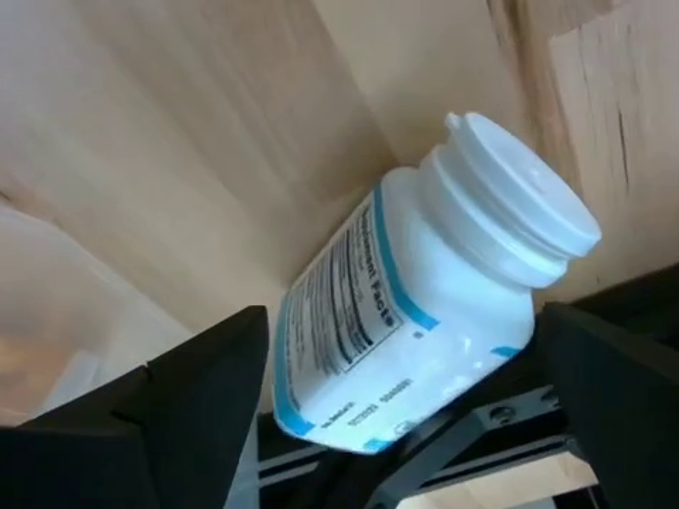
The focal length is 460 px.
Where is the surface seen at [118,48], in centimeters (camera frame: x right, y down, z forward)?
(-4.8, -4.5, 10.4)

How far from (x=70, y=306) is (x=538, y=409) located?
0.162 metres

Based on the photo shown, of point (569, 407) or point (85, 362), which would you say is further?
point (85, 362)

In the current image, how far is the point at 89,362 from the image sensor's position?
173mm

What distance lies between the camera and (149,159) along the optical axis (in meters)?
0.122

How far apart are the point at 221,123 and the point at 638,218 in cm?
12.7

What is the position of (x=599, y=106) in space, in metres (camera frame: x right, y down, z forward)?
(0.067, -0.038, 0.113)

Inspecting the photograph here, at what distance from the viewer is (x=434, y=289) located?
0.093 metres

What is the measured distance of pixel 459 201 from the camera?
0.298 ft

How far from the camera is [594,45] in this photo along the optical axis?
0.104m

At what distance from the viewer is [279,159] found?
0.122 meters

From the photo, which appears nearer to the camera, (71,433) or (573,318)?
(71,433)

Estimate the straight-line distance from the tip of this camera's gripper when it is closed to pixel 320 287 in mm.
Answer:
29

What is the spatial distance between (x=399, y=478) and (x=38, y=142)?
14.8cm

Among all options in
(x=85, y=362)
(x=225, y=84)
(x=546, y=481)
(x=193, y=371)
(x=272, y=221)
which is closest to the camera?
(x=193, y=371)

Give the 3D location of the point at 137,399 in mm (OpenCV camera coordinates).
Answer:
(-27, 20, 65)

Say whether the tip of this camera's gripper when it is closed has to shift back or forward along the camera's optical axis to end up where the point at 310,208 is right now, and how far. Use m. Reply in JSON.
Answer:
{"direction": "forward", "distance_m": 0.025}

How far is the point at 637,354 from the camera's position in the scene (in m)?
0.073

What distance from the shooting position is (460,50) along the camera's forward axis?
0.104 metres

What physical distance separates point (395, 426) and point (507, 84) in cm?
9.0

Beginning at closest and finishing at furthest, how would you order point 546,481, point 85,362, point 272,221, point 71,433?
1. point 71,433
2. point 272,221
3. point 85,362
4. point 546,481

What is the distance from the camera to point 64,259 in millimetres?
143

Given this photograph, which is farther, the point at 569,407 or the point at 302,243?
the point at 302,243

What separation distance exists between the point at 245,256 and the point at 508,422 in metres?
0.107

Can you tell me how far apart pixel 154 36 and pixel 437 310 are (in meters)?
0.085

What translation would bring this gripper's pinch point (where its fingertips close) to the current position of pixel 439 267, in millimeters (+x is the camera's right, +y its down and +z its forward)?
(2, -16, -15)

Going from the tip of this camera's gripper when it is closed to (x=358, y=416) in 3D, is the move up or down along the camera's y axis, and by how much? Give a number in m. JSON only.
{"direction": "down", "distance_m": 0.021}
